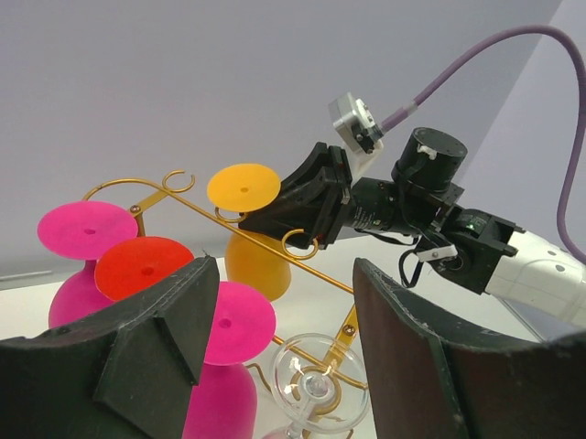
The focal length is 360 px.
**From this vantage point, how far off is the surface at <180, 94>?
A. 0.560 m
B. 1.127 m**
A

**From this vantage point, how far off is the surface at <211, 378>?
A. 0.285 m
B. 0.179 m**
A

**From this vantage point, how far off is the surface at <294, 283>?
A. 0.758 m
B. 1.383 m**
A

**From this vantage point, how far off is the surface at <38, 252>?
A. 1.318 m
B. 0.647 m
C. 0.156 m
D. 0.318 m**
B

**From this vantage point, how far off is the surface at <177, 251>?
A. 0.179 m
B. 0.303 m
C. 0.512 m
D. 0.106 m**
B

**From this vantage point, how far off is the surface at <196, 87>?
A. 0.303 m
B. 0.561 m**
B

